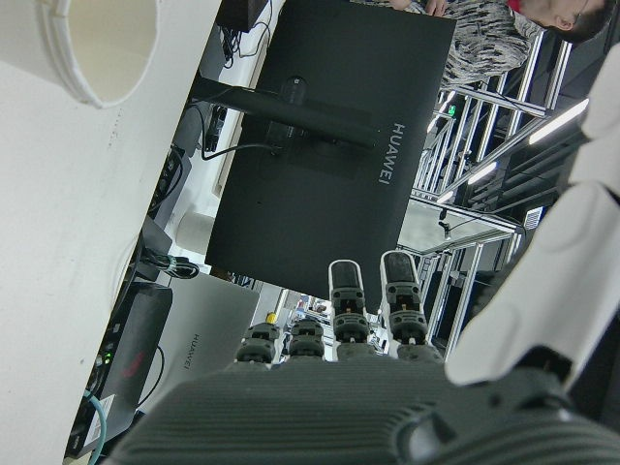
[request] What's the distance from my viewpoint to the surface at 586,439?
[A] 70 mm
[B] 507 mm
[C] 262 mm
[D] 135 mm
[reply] [A] 70 mm
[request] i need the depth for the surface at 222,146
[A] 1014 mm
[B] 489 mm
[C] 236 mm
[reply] [A] 1014 mm
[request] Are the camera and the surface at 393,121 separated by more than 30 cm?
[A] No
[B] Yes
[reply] [B] Yes
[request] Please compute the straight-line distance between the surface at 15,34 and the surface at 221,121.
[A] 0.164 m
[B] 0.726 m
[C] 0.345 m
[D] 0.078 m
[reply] [B] 0.726 m
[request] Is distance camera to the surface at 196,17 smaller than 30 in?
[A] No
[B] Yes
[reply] [B] Yes
